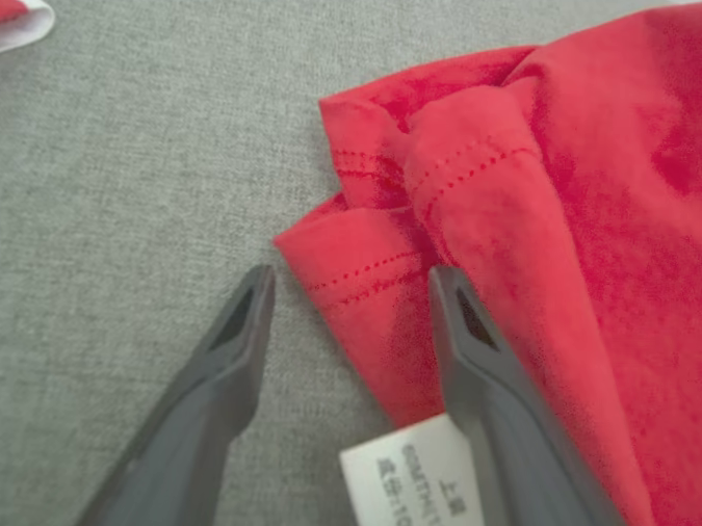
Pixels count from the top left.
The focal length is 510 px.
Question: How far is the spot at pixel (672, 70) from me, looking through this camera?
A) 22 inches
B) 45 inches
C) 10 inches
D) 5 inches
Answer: D)

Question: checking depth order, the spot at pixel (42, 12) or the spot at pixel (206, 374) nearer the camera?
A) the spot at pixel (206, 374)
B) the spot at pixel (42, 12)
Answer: A)

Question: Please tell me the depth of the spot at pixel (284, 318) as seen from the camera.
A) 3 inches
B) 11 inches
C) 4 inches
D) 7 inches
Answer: C)

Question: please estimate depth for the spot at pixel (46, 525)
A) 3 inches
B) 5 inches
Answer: A)

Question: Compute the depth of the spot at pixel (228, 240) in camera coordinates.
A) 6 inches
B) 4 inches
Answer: B)

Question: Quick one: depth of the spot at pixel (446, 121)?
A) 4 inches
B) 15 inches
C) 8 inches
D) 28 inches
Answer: A)

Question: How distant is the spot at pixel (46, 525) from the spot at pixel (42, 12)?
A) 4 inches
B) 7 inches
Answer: A)

